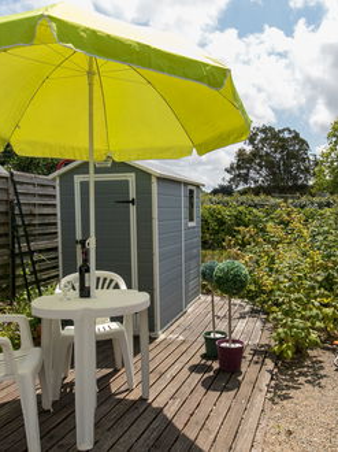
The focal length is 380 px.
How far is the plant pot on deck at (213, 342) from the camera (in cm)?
396.0
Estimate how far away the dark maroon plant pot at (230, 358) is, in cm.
359.8
